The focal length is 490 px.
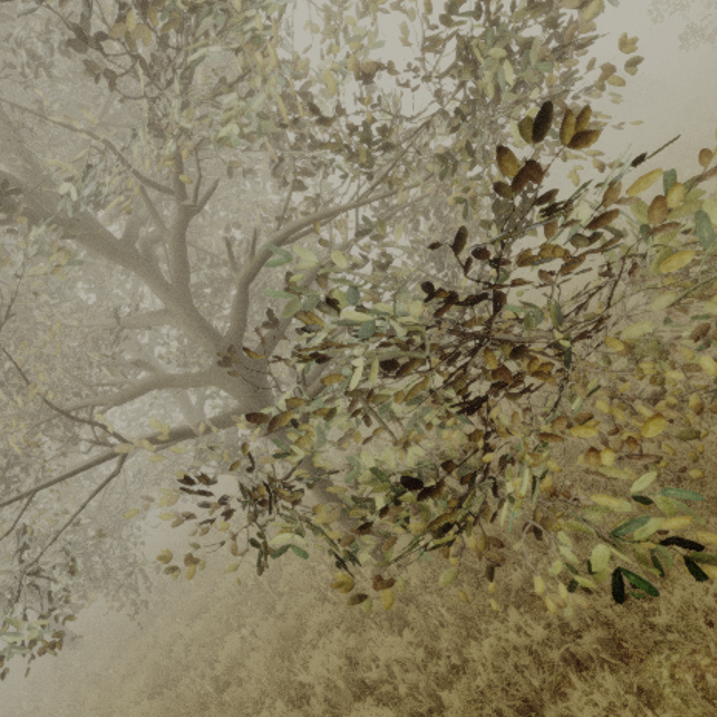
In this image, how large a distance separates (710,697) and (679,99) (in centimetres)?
2227

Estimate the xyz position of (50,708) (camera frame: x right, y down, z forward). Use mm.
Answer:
(-7787, 8843, 11384)

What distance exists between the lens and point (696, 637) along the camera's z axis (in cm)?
318

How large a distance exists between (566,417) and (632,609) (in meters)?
1.95

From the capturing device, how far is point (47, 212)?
5.06 m

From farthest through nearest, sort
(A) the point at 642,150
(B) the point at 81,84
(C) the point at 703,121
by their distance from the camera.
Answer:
(A) the point at 642,150
(C) the point at 703,121
(B) the point at 81,84

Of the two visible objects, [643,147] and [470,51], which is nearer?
[470,51]

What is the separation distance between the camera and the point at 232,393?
624 centimetres

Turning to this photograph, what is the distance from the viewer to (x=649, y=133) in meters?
18.8

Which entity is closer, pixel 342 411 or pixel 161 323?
pixel 342 411

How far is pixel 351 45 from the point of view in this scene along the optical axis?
3.19 m

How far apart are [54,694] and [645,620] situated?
15.6 meters

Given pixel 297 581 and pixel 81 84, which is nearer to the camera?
pixel 297 581

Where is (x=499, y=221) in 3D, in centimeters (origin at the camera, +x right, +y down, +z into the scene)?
(117, -112, 433)

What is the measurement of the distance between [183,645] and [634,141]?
843 inches

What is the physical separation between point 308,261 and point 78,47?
3.42m

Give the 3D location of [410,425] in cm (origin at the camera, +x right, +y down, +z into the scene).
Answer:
(39, 54, 380)

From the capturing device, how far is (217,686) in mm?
7303

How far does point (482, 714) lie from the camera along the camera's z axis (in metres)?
3.42

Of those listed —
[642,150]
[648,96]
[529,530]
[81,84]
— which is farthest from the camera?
[648,96]

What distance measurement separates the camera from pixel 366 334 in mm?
1973

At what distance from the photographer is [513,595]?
4.51 meters

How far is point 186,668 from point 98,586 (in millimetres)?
3112
